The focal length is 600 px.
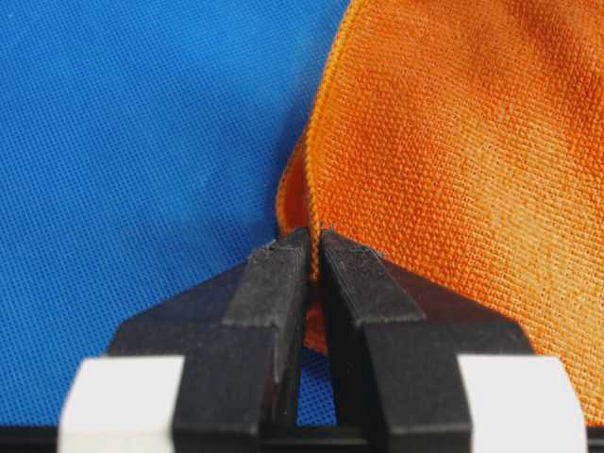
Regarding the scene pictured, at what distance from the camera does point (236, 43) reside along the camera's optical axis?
19.8 centimetres

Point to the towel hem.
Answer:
(311, 222)

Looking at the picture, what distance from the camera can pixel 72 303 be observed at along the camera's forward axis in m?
0.175

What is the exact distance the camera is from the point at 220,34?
0.200 m

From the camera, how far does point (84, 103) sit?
0.194m

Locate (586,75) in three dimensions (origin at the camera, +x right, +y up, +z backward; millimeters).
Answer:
(92, 46, -186)

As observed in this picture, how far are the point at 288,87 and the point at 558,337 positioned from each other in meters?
0.111

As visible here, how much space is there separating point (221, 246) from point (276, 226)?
1.7 centimetres

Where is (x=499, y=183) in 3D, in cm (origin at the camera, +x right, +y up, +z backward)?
(6.3, 1.2, -18.2)

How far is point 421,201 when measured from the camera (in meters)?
0.180

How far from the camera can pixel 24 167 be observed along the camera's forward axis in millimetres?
188

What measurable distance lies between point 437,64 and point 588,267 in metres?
0.077

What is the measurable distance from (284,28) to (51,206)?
0.094 meters

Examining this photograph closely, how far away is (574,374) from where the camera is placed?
17.1 cm

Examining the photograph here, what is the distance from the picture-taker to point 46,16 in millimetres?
204
